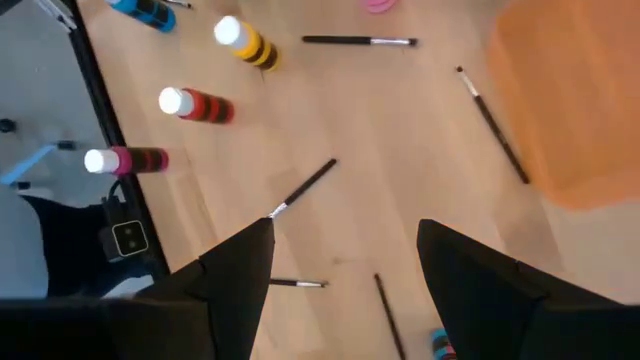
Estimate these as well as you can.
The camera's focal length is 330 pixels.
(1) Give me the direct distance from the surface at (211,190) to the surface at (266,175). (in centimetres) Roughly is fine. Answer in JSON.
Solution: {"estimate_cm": 8}
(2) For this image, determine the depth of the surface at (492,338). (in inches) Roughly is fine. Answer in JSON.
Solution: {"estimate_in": 3}
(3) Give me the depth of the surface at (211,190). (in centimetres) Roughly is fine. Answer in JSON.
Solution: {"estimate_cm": 43}
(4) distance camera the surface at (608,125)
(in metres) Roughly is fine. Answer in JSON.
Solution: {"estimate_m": 0.31}
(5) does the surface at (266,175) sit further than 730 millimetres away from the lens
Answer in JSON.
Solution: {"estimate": false}
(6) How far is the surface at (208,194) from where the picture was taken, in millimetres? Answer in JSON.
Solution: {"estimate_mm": 435}
